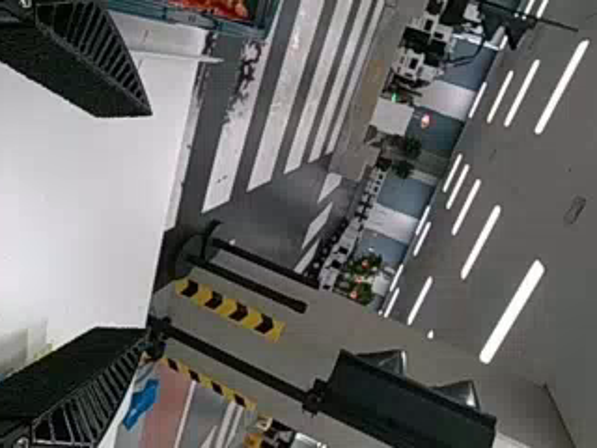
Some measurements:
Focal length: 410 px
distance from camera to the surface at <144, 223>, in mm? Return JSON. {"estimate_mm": 668}
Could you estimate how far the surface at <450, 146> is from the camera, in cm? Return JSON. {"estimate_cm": 1432.0}
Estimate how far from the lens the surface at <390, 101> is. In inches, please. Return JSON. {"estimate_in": 327.6}
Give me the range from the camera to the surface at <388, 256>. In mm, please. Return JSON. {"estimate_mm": 15728}
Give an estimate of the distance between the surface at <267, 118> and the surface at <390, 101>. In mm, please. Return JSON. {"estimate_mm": 5822}
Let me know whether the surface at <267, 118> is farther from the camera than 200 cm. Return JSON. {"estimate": true}
